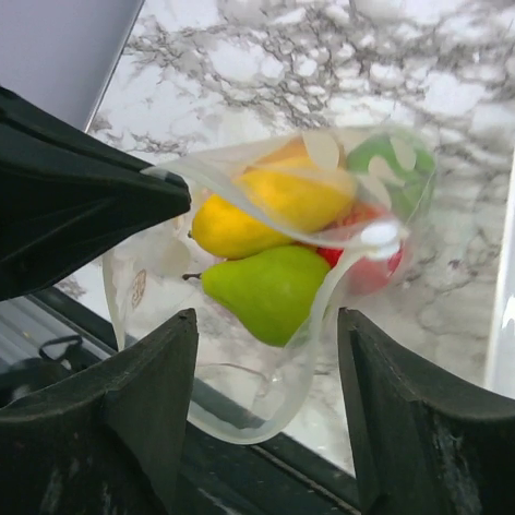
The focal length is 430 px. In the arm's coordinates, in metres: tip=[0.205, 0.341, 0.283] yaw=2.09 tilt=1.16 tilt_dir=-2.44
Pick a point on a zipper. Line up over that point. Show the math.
Zipper: pixel (261, 420)
Where the gripper would land: (392, 352)
Error right in the image ≈ -0.133 m
Error up in the image ≈ -0.062 m
Image right, in the arm's axes = (cos(yaw), sin(yaw)) = (cos(2.09), sin(2.09)) = (-0.496, 0.868)
Image up, in the arm's axes = (-sin(yaw), cos(yaw)) = (-0.868, -0.496)
Move = error right × image right + error up × image up = -0.133 × (-0.496, 0.868) + (-0.062) × (-0.868, -0.496) = (0.120, -0.085) m
New position = tip + move = (0.205, 0.341) + (0.120, -0.085) = (0.325, 0.256) m
Length of the move = √(0.120² + (-0.085)²) = 0.147 m
Lined up before the move (within 0.02 m)? 0.147 ≥ 0.02, so no
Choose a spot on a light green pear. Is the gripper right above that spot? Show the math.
Light green pear: pixel (267, 289)
Where the gripper would land: (392, 352)
Error right in the image ≈ -0.049 m
Error up in the image ≈ 0.034 m
Image right, in the arm's axes = (cos(yaw), sin(yaw)) = (cos(2.09), sin(2.09)) = (-0.496, 0.868)
Image up, in the arm's axes = (-sin(yaw), cos(yaw)) = (-0.868, -0.496)
Move = error right × image right + error up × image up = -0.049 × (-0.496, 0.868) + 0.034 × (-0.868, -0.496) = (-0.005, -0.059) m
New position = tip + move = (0.205, 0.341) + (-0.005, -0.059) = (0.200, 0.282) m
Length of the move = √((-0.005)² + (-0.059)²) = 0.059 m
Lined up (within 0.02 m)? 0.059 ≥ 0.02, so no
